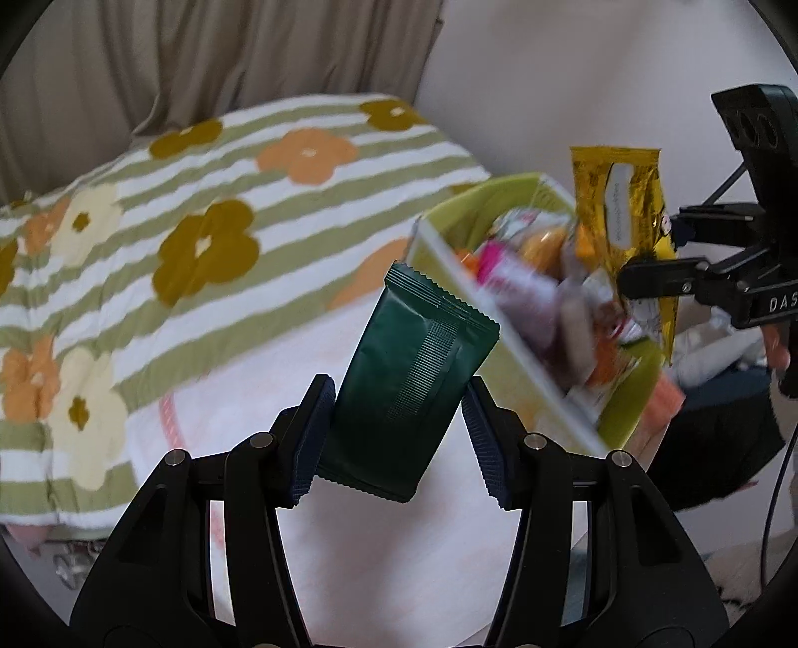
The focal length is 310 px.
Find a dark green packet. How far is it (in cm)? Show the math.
Location: (422, 345)
Edges: (350, 365), (456, 408)
Size in pixels = sqrt((456 - 350)**2 + (408 - 365)**2) = 114 px
Actual size ~ 4.7 cm
Distance from the camera = focal length * actual size / size in pixels = 310 * 4.7 / 114 = 12.8 cm
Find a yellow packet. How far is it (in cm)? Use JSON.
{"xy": [616, 183], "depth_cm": 12.1}
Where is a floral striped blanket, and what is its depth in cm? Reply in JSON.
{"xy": [217, 237], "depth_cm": 58.5}
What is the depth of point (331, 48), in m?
0.90
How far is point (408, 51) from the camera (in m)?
0.99
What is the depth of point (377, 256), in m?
0.64
